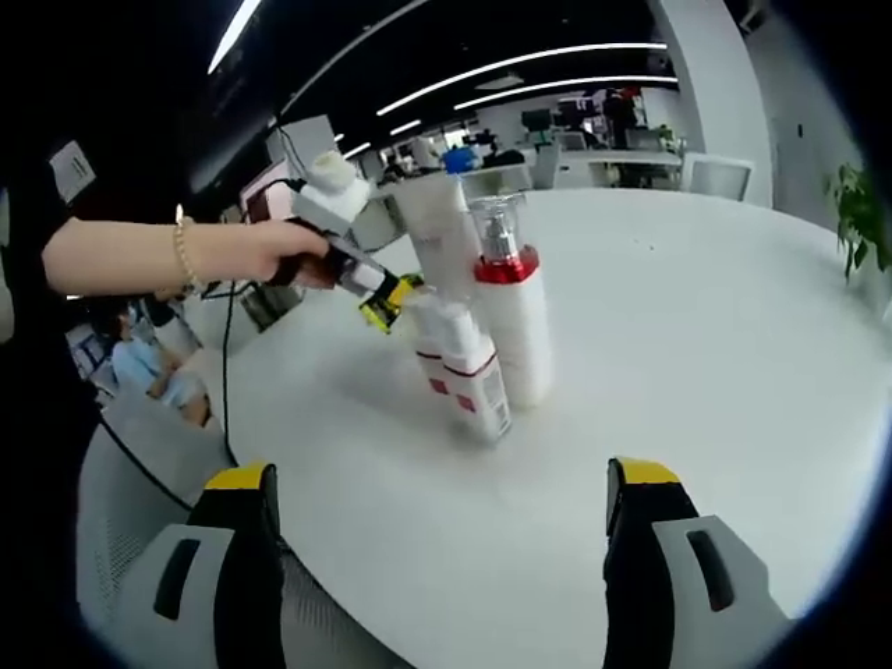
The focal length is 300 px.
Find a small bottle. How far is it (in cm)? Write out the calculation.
Location: (475, 383)
Edges: (448, 377), (498, 365)
Apparent size = √((498 - 448)² + (377 - 365)²) = 51 px
Physical size ≈ 3.3 cm
Depth = focal length × physical size / apparent size = 300 × 3.3 / 51 = 19.4 cm
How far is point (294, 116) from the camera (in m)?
3.111
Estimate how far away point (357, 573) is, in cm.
15.5
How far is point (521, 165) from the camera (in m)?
2.164
